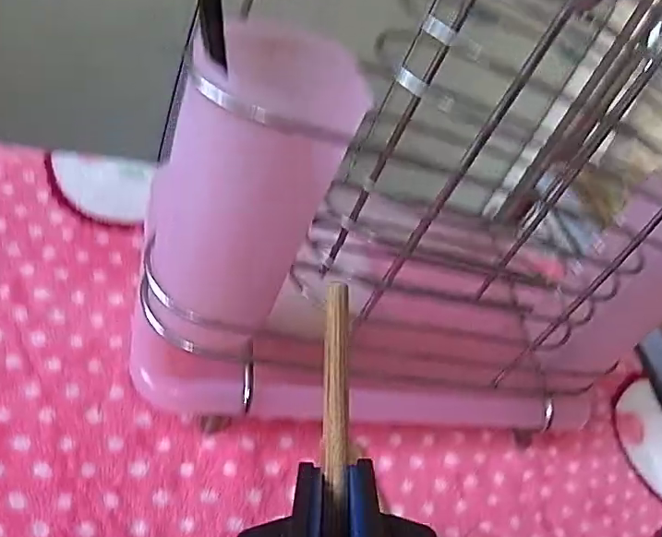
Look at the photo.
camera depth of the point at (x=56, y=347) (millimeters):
252
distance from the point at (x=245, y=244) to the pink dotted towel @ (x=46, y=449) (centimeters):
12.8
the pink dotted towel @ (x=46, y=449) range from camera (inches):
8.6
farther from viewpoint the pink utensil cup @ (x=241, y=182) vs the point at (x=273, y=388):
point at (x=273, y=388)
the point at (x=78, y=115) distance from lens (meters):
0.944
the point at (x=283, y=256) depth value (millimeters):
214
